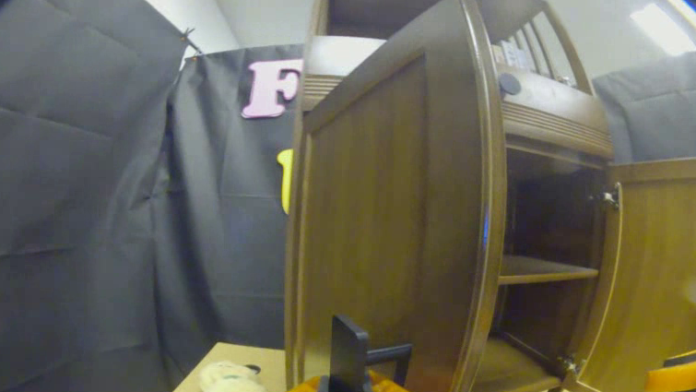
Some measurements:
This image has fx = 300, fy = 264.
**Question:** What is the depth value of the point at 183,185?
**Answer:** about 1.245 m

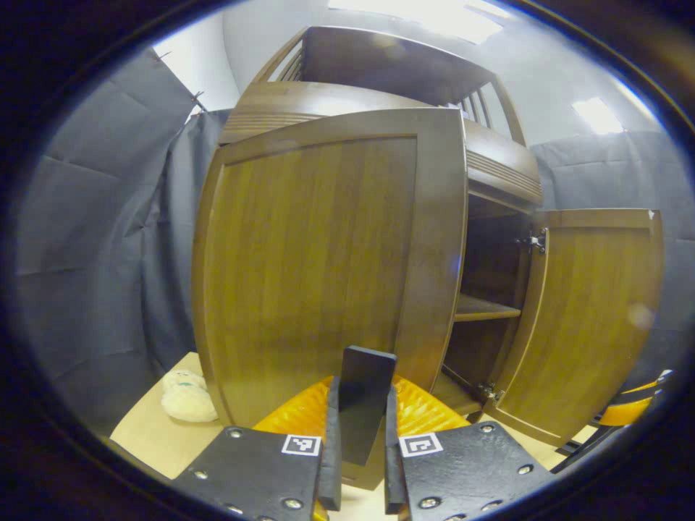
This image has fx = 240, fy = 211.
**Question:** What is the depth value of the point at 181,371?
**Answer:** about 0.537 m

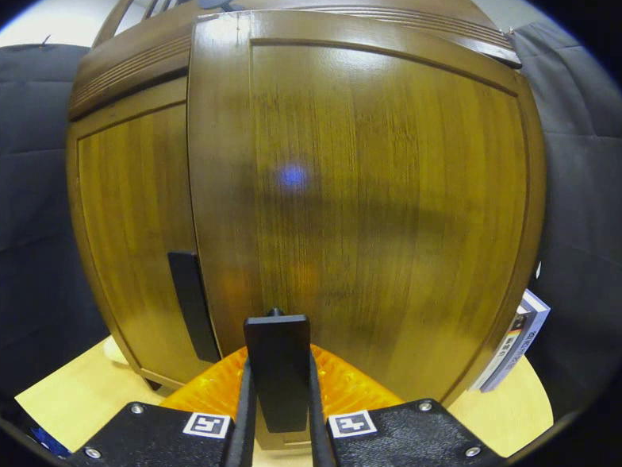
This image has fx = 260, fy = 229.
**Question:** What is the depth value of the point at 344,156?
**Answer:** about 0.146 m

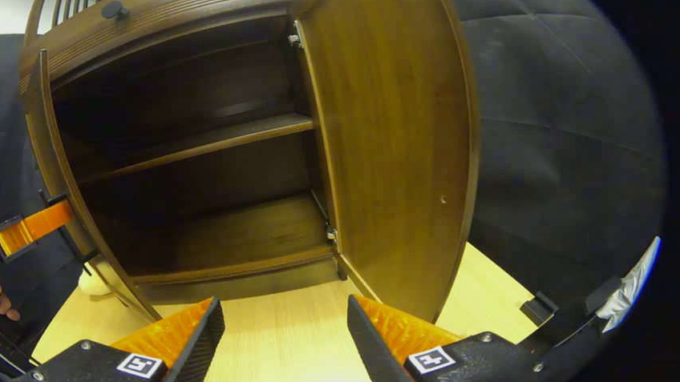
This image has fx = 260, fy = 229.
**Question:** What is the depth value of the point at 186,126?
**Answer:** about 0.608 m

